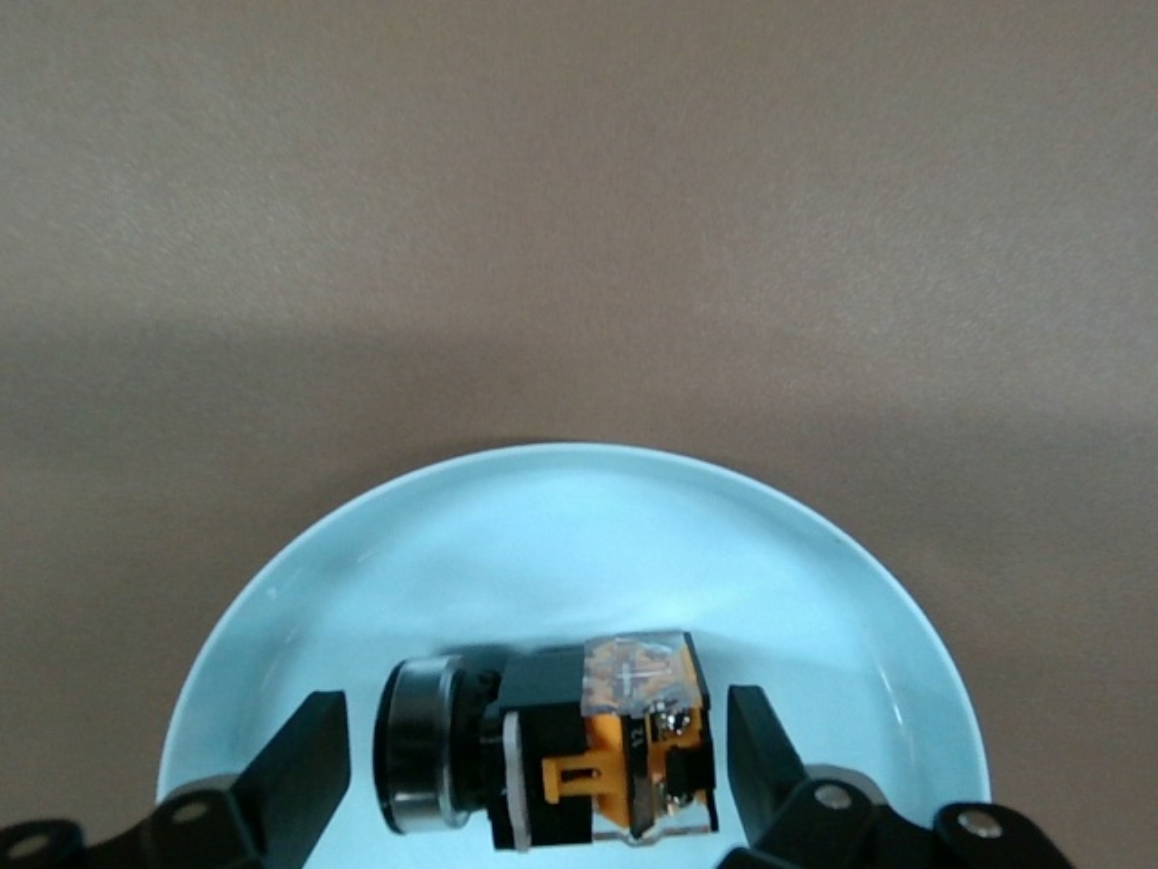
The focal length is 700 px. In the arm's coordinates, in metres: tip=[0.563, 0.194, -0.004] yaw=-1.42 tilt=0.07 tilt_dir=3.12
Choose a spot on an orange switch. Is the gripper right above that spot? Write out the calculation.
Orange switch: at (597, 741)
Where the gripper would land: (540, 707)
Gap right in the picture ≈ 0.014 m
Gap up in the picture ≈ 0.010 m (measured in the arm's xy plane; from this camera angle, the point appears below the landing spot)
Picture right, in the arm's axes = (cos(yaw), sin(yaw)) = (cos(-1.42), sin(-1.42)) = (0.150, -0.989)
Picture up, in the arm's axes = (-sin(yaw), cos(yaw)) = (0.989, 0.150)
Move = gap right · picture right + gap up · picture up = 0.014 · (0.150, -0.989) + 0.010 · (0.989, 0.150) = (0.012, -0.012) m
New position = tip + move = (0.563, 0.194) + (0.012, -0.012) = (0.575, 0.182) m
Length of the move = √(0.012² + (-0.012)²) = 0.017 m
Lined up (within 0.02 m)? 0.017 < 0.02, so yes
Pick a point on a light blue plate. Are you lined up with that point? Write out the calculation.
Light blue plate: at (597, 534)
Where the gripper would land: (540, 707)
Gap right in the picture ≈ 0.014 m
Gap up in the picture ≈ 0.040 m
Picture right, in the arm's axes = (cos(yaw), sin(yaw)) = (cos(-1.42), sin(-1.42)) = (0.150, -0.989)
Picture up, in the arm's axes = (-sin(yaw), cos(yaw)) = (0.989, 0.150)
Move = gap right · picture right + gap up · picture up = 0.014 · (0.150, -0.989) + 0.040 · (0.989, 0.150) = (0.042, -0.008) m
New position = tip + move = (0.563, 0.194) + (0.042, -0.008) = (0.605, 0.186) m
Length of the move = √(0.042² + (-0.008)²) = 0.043 m
Lined up (within 0.02 m)? 0.043 ≥ 0.02, so no
